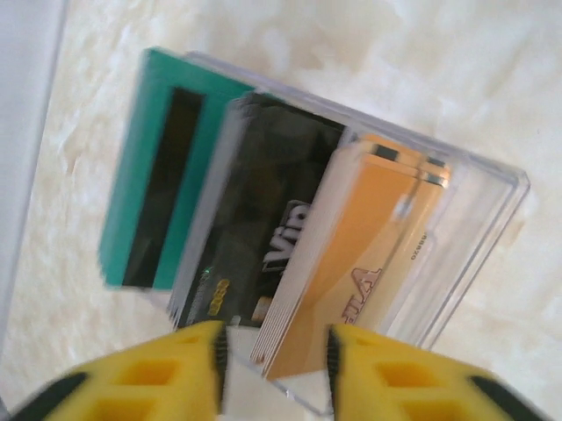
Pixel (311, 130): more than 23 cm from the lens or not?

no

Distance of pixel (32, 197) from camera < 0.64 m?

yes

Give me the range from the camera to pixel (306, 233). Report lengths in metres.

0.111 m

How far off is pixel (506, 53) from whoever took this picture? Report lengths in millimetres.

124 mm

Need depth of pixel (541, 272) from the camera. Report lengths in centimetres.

12.2 cm

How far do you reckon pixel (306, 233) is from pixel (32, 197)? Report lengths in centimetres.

34.9 cm

